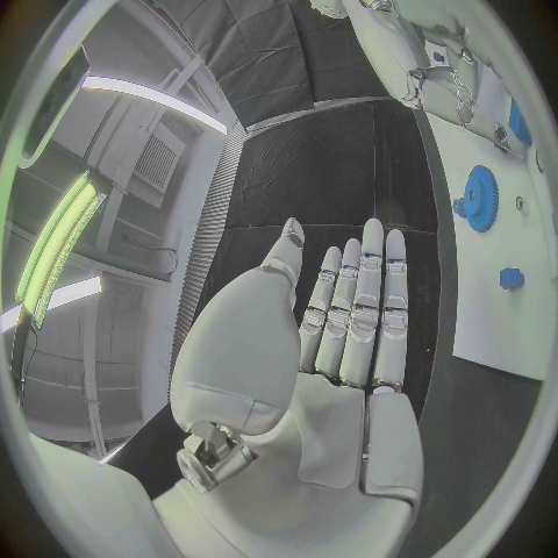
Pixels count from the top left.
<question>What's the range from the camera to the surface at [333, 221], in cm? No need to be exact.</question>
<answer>In camera coordinates, the surface at [333, 221] has a depth of 71 centimeters.</answer>
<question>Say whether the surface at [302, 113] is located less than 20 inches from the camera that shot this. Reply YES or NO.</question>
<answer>NO</answer>
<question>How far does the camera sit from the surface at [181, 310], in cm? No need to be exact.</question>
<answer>The surface at [181, 310] appears at a camera distance of 130 centimeters.</answer>
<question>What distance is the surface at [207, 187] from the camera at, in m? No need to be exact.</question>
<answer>The camera sees the surface at [207, 187] at a depth of 1.47 meters.</answer>
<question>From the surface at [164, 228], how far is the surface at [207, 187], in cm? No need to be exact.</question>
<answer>A straight line from the surface at [164, 228] to the surface at [207, 187] would be 100 centimeters long.</answer>
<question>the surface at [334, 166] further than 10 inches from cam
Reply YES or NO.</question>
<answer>YES</answer>
